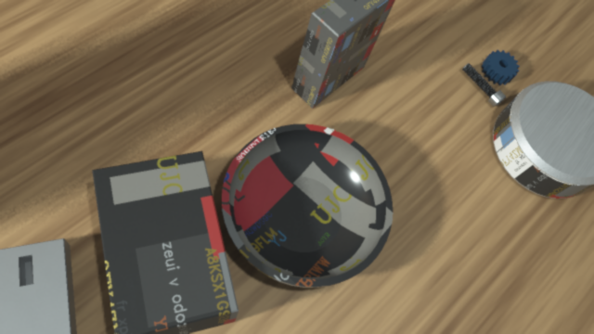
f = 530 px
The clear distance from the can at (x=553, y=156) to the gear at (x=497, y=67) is 18 millimetres.
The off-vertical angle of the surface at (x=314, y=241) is 90 deg.
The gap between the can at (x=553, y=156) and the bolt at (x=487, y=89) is 6 millimetres.
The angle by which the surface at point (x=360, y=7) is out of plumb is 90 deg.
